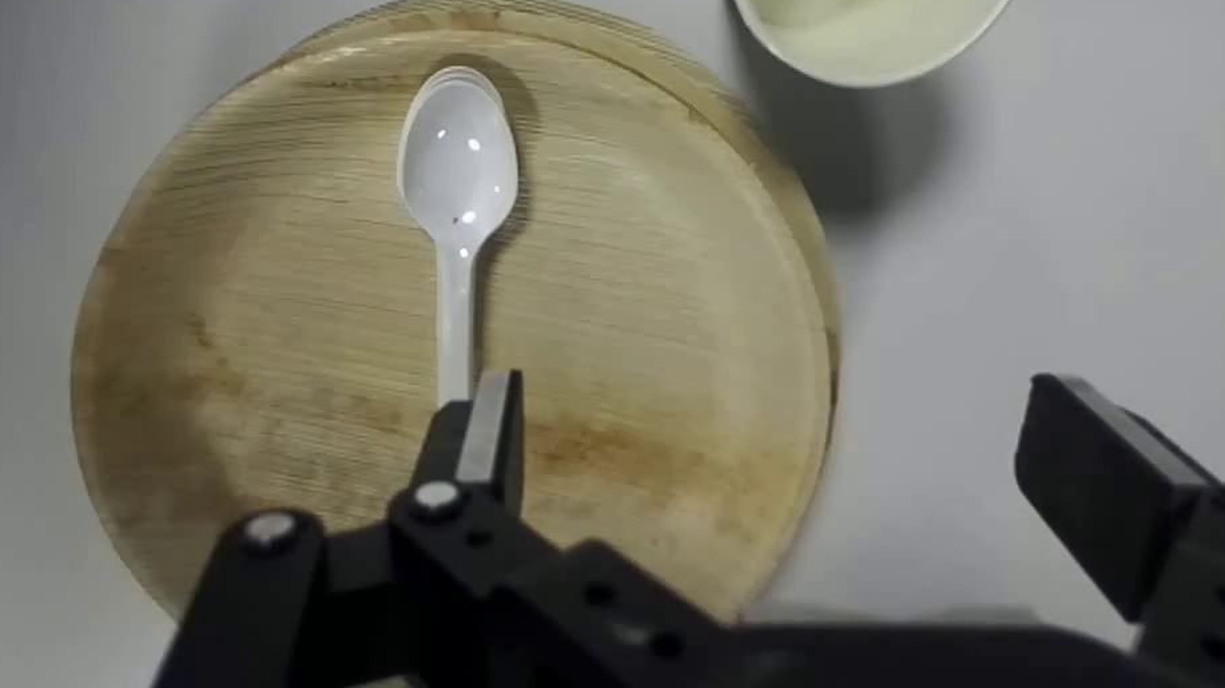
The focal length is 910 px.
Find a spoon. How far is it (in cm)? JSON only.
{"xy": [456, 140], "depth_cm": 28.8}
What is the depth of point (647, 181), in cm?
31.0
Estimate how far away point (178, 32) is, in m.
0.314
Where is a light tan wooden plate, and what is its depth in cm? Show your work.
Location: (254, 344)
Edges: (83, 302), (833, 305)
Apparent span = √((833 - 83)² + (305 - 302)²) = 750 px
Real span ≈ 23.5 cm
Depth = focal length × real span / apparent span = 910 × 23.5 / 750 = 28.5 cm
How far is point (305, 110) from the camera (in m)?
0.284
